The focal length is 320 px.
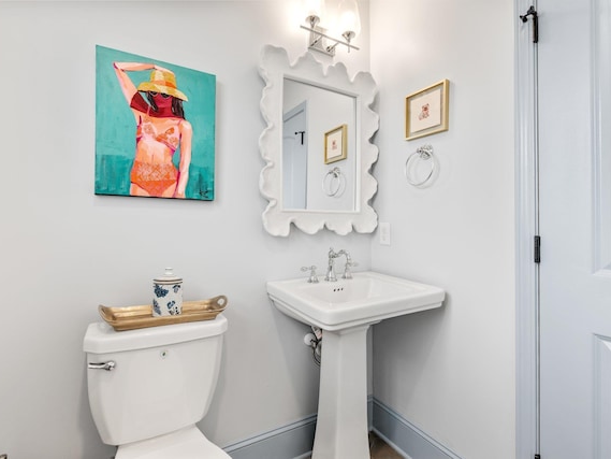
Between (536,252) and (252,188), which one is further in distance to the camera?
(252,188)

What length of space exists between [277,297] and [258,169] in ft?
1.93

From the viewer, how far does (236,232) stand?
1.41 metres

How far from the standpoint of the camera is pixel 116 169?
3.75ft

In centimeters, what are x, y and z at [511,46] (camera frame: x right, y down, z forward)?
(75, -66, 119)

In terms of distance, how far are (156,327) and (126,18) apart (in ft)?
3.74

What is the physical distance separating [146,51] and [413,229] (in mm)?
1387

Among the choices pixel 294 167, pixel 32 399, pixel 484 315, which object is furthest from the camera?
pixel 294 167

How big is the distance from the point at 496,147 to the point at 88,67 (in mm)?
1523

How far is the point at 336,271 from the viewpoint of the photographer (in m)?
1.69

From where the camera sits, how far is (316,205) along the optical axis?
161 cm

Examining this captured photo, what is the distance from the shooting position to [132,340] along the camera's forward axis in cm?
99

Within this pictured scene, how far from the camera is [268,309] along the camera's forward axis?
1.50 m

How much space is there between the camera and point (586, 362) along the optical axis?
1013 mm

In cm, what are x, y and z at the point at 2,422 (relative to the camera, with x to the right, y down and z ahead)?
(-99, 63, 100)

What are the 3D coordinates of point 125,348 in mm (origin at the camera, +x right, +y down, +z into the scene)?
(-568, 375, 980)

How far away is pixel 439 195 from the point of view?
1.45 metres

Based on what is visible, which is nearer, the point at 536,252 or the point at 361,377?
the point at 536,252

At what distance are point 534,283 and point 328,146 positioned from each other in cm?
106

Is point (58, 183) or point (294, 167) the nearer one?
point (58, 183)

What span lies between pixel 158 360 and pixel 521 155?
1.42 metres

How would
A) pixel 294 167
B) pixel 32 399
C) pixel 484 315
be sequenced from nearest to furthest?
1. pixel 32 399
2. pixel 484 315
3. pixel 294 167

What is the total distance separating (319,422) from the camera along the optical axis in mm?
1406
